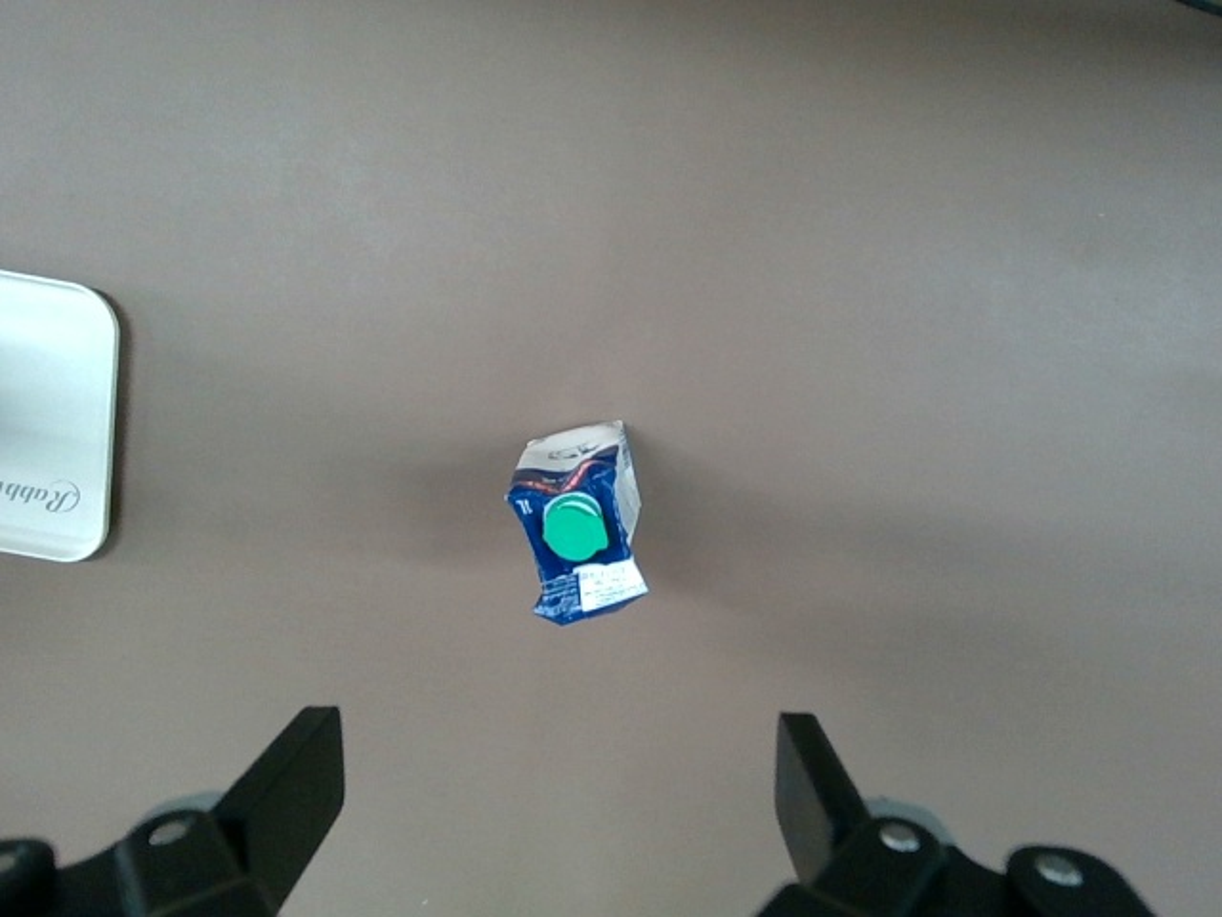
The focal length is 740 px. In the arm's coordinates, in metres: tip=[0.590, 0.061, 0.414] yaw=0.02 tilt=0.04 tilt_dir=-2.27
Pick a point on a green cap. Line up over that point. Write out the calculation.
Green cap: at (575, 530)
Going straight down, the gripper lands at: (602, 515)
Gap right in the image ≈ -0.014 m
Gap up in the image ≈ -0.007 m
Image right, in the arm's axes = (cos(yaw), sin(yaw)) = (cos(0.02), sin(0.02)) = (1.000, 0.020)
Image up, in the arm's axes = (-sin(yaw), cos(yaw)) = (-0.020, 1.000)
Move = gap right × image right + gap up × image up = -0.014 × (1.000, 0.020) + (-0.007) × (-0.020, 1.000) = (-0.014, -0.007) m
New position = tip + move = (0.590, 0.061) + (-0.014, -0.007) = (0.576, 0.054) m
Distance to move = √((-0.014)² + (-0.007)²) = 0.016 m
Lined up already (within 0.02 m)? 0.016 < 0.02, so yes
